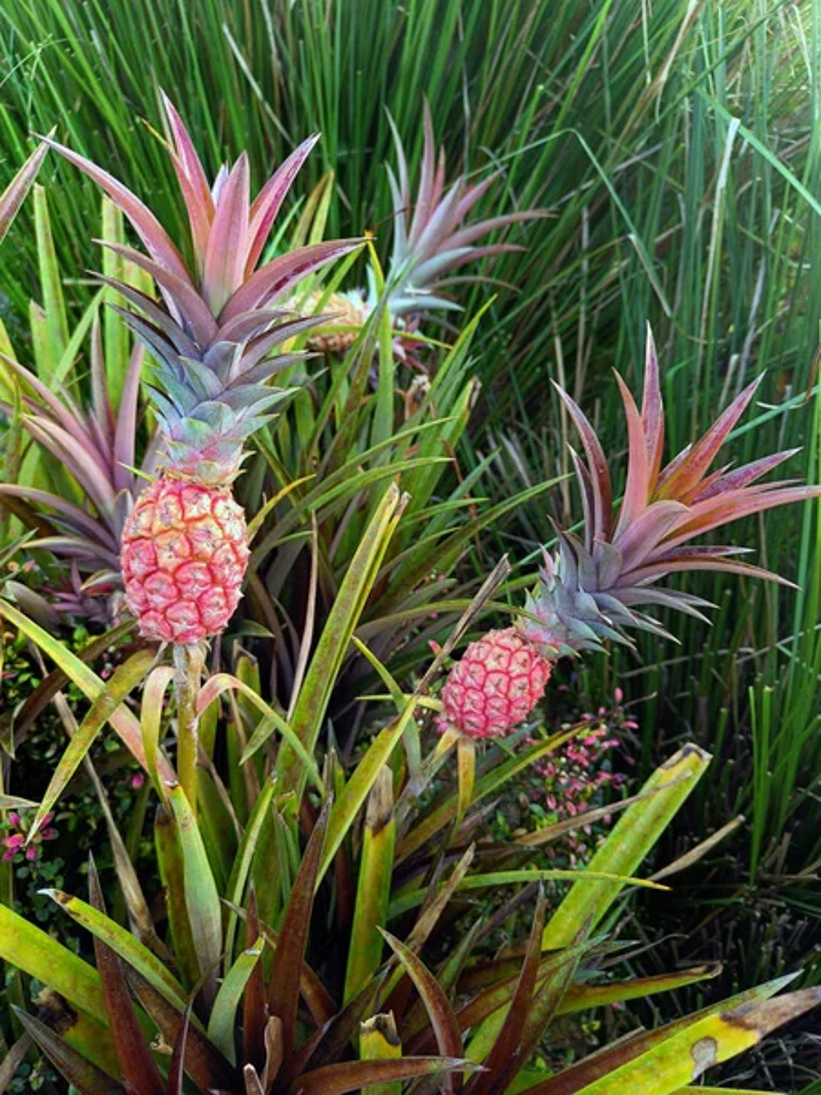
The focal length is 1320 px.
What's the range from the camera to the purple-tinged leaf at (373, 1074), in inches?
The purple-tinged leaf at (373, 1074) sits about 29.4 inches away.

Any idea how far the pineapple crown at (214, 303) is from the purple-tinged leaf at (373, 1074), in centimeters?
Around 44.0 centimeters.

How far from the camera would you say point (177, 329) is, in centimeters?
That's 71.9 centimeters.

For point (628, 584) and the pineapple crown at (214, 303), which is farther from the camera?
Farther: point (628, 584)

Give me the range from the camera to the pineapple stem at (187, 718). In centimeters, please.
76.3 centimeters or so.

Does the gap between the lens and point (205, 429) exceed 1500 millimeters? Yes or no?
no

